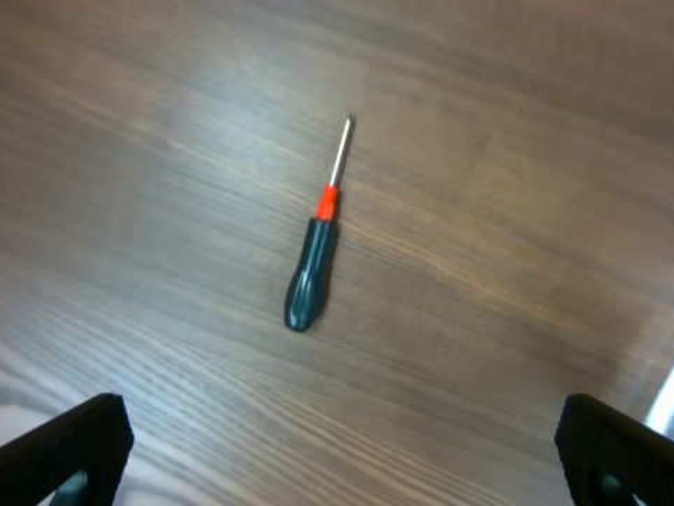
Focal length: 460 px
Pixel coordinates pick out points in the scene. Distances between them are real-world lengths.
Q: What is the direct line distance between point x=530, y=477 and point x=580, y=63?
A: 28.2cm
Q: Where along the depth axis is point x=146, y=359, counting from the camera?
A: 33.2cm
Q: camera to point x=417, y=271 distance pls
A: 31.1cm
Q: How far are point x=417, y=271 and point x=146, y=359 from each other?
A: 20.4cm
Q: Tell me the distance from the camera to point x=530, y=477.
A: 31.0cm
